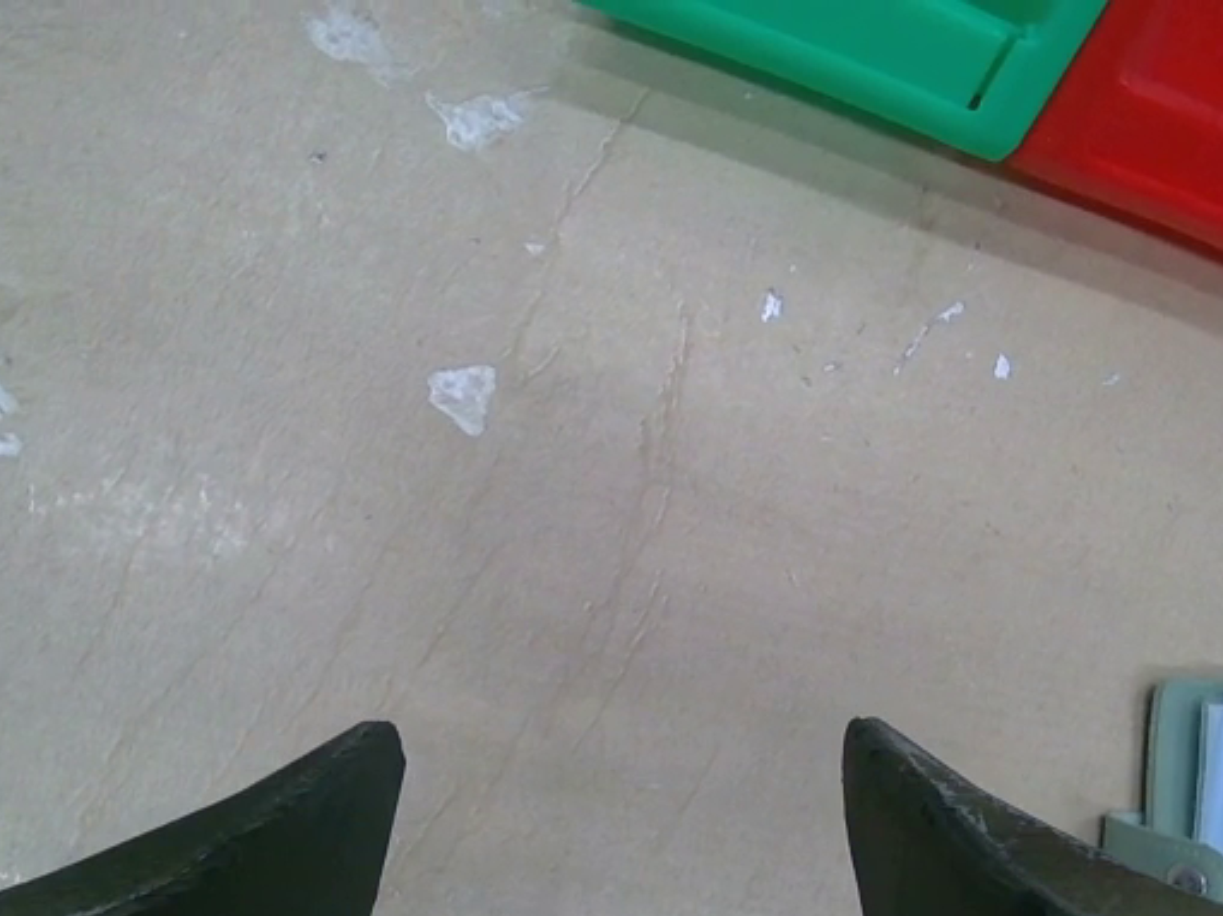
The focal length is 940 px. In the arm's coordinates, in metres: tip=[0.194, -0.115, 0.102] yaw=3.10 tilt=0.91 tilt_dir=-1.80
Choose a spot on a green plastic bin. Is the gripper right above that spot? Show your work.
Green plastic bin: at (964, 73)
Going straight down, the gripper lands at: (549, 704)
Gap right in the image: about 0.094 m
Gap up in the image: about 0.153 m
Image right, in the arm's axes = (cos(yaw), sin(yaw)) = (cos(3.10), sin(3.10)) = (-0.999, 0.042)
Image up, in the arm's axes = (-sin(yaw), cos(yaw)) = (-0.042, -0.999)
Move = gap right * image right + gap up * image up = 0.094 * (-0.999, 0.042) + 0.153 * (-0.042, -0.999) = (-0.100, -0.149) m
Target = tip + move = (0.194, -0.115) + (-0.100, -0.149) = (0.094, -0.264) m
Length of the move = sqrt((-0.100)^2 + (-0.149)^2) = 0.179 m
Lined up (within 0.02 m)? 0.179 >= 0.02, so no
